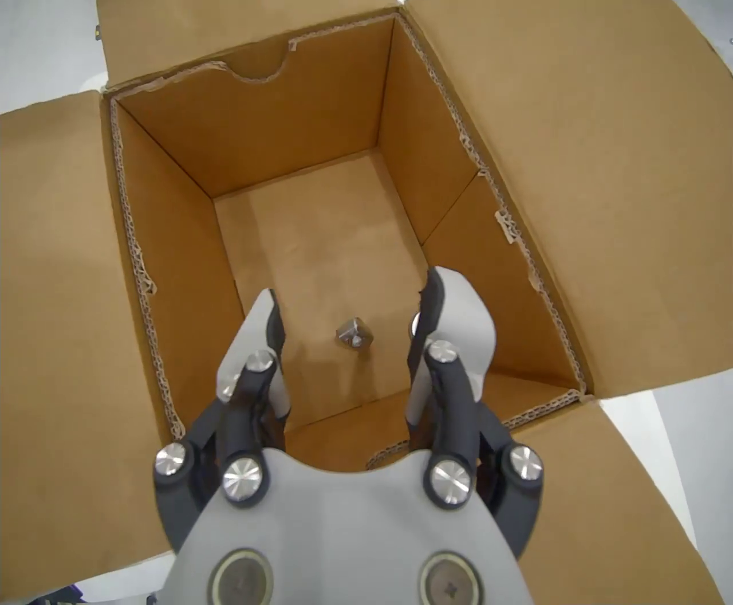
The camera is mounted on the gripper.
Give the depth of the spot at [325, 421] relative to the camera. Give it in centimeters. 27.9
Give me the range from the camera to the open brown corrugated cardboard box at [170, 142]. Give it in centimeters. 23.3
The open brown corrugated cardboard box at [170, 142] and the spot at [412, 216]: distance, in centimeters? 24.9
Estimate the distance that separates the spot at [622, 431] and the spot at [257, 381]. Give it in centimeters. 41.8
